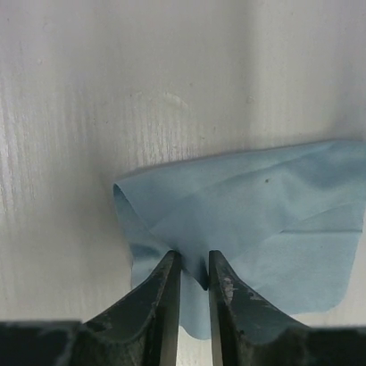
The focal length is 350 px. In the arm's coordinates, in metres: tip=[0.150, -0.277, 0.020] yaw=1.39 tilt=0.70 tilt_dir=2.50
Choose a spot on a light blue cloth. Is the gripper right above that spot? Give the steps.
Light blue cloth: at (264, 214)
Going straight down, the gripper lands at: (188, 254)
Gap right in the image ≈ 0.038 m
Gap up in the image ≈ 0.014 m
Image right, in the arm's axes = (cos(yaw), sin(yaw)) = (cos(1.39), sin(1.39)) = (0.180, 0.984)
Image up, in the arm's axes = (-sin(yaw), cos(yaw)) = (-0.984, 0.180)
Move = gap right * image right + gap up * image up = 0.038 * (0.180, 0.984) + 0.014 * (-0.984, 0.180) = (-0.007, 0.040) m
Goal = tip + move = (0.150, -0.277) + (-0.007, 0.040) = (0.143, -0.237) m
Distance to move = sqrt((-0.007)^2 + 0.040^2) = 0.041 m
Lined up (within 0.02 m)? 0.041 >= 0.02, so no
